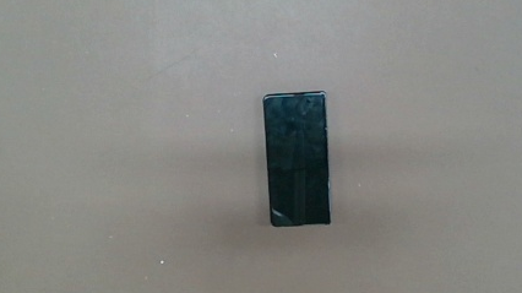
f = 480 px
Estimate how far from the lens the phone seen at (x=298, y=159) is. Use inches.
21.9 in
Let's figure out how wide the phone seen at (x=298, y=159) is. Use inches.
2.8 in
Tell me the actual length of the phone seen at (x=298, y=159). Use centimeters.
15.6 cm
